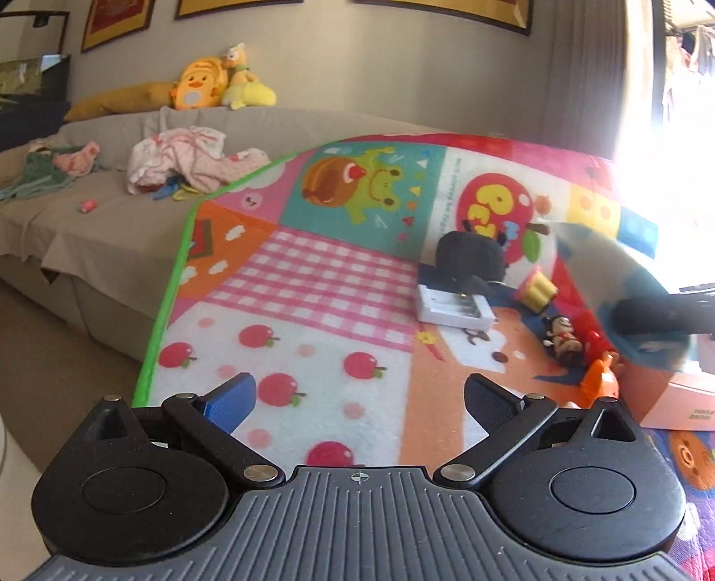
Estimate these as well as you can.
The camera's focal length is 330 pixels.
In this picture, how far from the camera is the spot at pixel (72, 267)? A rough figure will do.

Roughly 63 centimeters.

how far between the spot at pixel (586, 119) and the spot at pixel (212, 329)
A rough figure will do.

That's roughly 99 centimeters.

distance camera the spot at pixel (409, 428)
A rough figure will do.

I'd estimate 20 centimeters.

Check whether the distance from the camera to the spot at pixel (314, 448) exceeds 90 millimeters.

Yes

